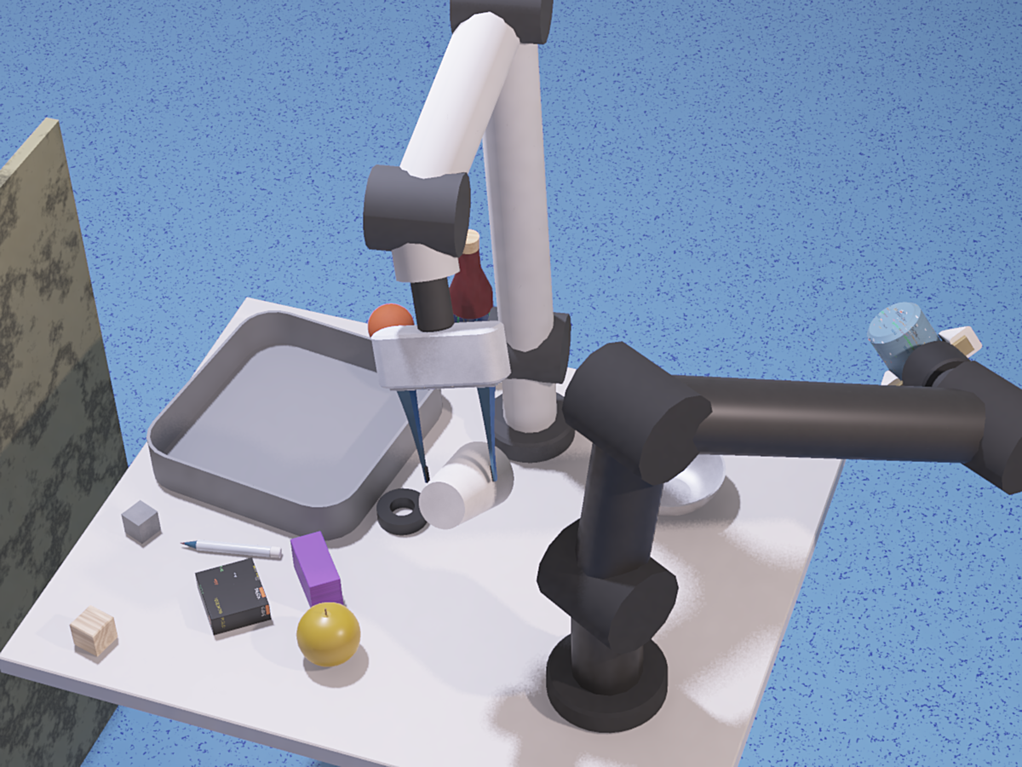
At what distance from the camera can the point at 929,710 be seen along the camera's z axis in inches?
142.85

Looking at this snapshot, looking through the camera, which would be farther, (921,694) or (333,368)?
(921,694)

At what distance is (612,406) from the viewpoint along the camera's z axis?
2297mm

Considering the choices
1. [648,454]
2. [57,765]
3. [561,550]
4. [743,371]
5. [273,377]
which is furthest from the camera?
[743,371]

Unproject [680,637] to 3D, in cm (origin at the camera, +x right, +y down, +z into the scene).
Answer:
(20.5, 30.6, 265.5)

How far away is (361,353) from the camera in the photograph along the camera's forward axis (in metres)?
3.01

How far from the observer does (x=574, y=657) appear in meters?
2.54

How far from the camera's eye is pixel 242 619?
8.777 ft

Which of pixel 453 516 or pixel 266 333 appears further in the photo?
pixel 266 333

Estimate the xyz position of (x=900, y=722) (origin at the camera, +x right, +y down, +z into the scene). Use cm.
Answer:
(64.0, 55.6, 361.2)

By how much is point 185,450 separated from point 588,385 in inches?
31.28

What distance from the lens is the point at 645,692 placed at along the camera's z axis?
254.8 centimetres

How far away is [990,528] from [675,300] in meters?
0.84

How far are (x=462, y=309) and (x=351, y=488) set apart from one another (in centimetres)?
28.2

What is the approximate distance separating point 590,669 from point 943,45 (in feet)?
9.60

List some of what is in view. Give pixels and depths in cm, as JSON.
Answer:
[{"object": "bin", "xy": [288, 427], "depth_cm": 294.5}, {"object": "cup", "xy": [466, 487], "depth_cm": 237.6}]

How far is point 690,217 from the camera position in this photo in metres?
4.62

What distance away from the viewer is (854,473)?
159.23 inches
